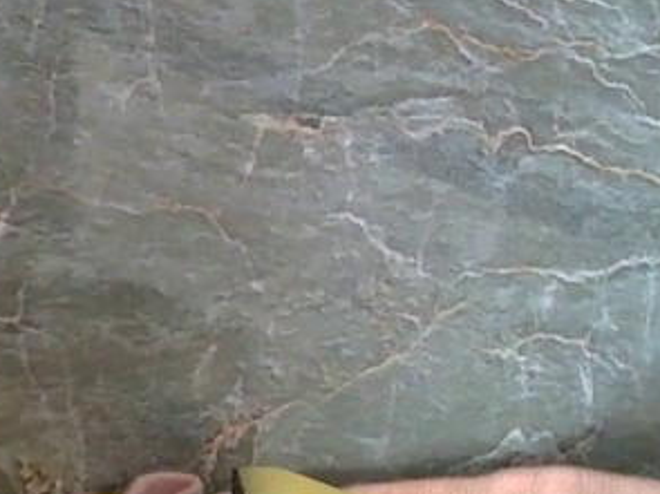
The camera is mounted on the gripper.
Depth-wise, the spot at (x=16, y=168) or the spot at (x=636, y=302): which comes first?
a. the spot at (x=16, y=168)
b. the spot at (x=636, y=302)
a
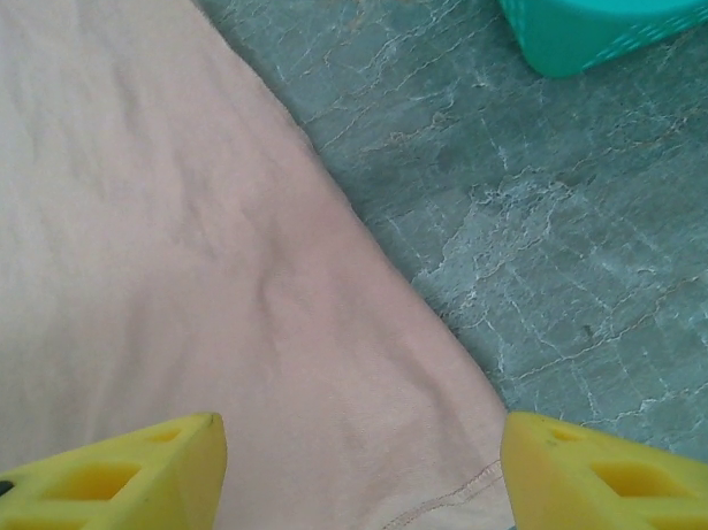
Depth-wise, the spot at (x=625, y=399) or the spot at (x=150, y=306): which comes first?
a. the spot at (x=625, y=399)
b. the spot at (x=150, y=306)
a
